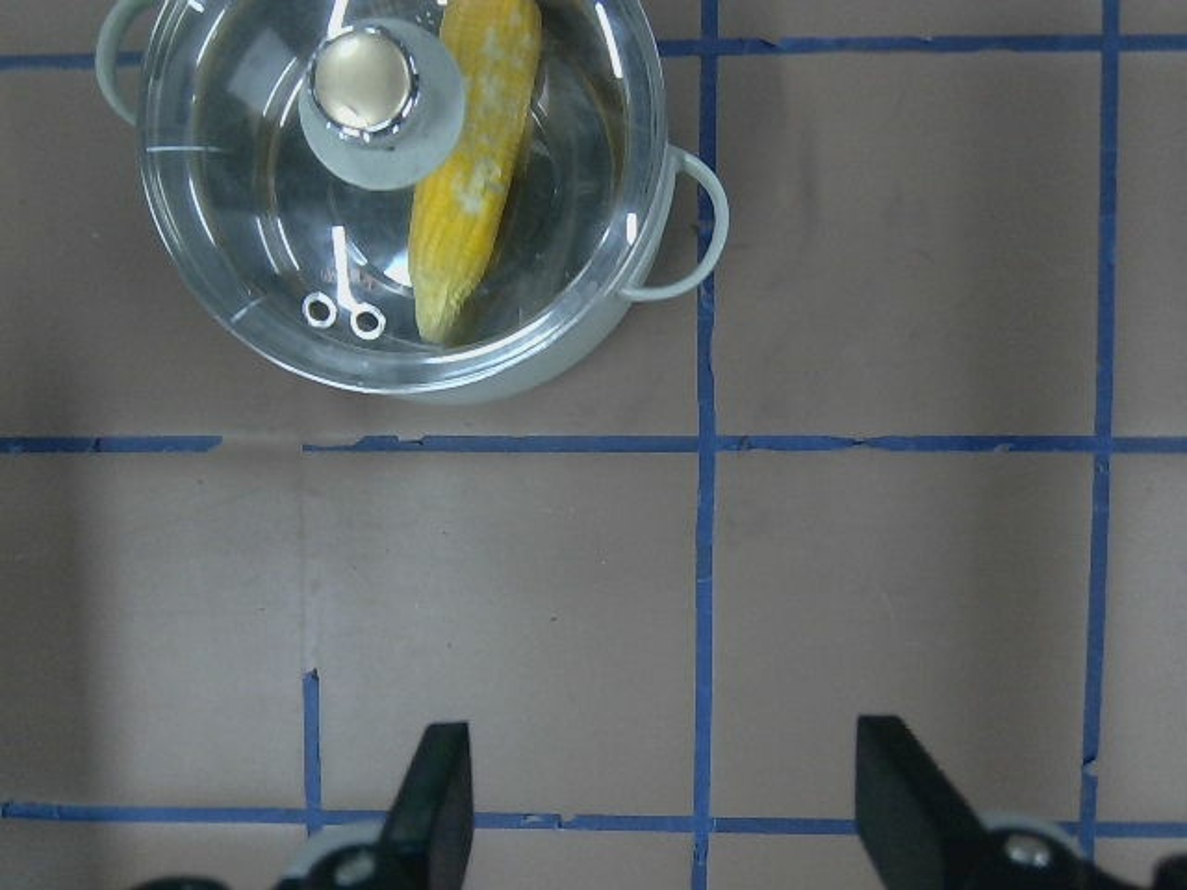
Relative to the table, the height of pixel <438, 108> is 0.172 m.
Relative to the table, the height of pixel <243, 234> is 0.103 m.
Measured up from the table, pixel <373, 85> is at 0.195 m.
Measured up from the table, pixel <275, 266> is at 0.093 m.
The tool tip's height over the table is 0.369 m.
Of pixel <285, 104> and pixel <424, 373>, pixel <285, 104> is lower.
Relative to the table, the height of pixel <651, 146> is 0.132 m.
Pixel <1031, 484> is 0.000 m above the table.
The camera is 0.525 m above the table.
